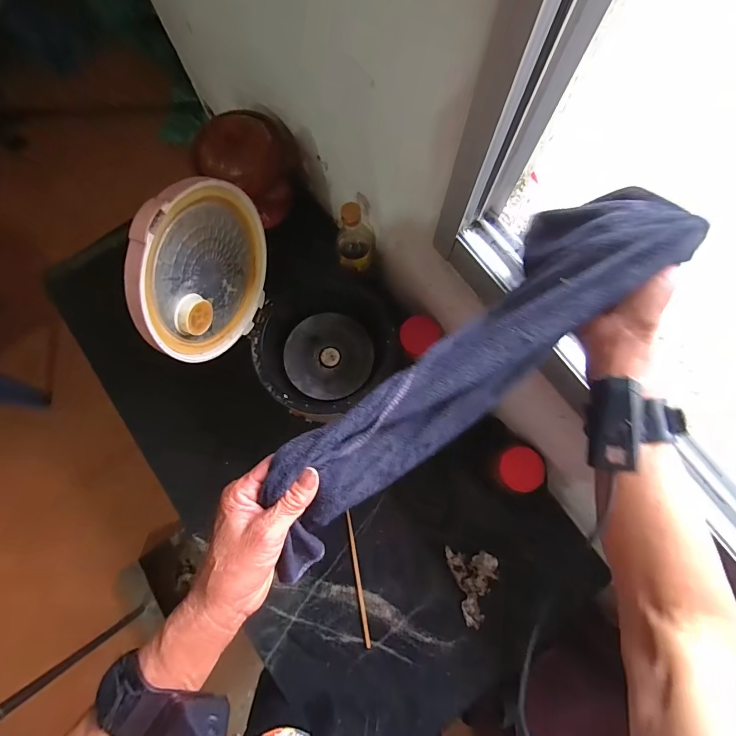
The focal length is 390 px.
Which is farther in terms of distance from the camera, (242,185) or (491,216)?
(242,185)

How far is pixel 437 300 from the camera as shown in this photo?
0.627 meters

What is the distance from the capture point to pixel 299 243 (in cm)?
94.1

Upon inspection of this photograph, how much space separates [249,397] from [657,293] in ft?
2.603

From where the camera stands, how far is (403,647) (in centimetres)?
69.9

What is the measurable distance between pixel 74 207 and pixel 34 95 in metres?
0.405

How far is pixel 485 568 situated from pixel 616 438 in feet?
1.719

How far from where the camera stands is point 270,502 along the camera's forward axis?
11.70 inches

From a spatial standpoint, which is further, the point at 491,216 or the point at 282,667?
the point at 282,667

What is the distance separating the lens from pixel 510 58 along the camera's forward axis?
0.860 ft

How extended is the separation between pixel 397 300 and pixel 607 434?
0.530 metres

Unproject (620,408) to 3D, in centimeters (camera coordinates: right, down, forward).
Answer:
(18.5, 3.0, 28.5)

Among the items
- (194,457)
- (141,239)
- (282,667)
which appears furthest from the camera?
(194,457)

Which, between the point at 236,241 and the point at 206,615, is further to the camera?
the point at 236,241

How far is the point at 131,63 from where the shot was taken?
1.524 metres

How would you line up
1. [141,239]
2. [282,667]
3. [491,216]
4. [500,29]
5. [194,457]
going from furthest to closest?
[194,457]
[282,667]
[491,216]
[141,239]
[500,29]

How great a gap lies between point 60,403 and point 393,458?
62.45 inches

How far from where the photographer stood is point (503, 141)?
1.162 ft

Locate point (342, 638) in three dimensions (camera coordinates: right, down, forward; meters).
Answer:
(-0.047, 0.489, 0.703)

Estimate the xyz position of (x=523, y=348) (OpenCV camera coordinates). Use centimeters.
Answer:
(13.6, -1.7, 33.9)

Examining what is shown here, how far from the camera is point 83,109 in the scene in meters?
1.546

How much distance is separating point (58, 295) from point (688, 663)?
1.059m

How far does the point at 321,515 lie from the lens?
322mm
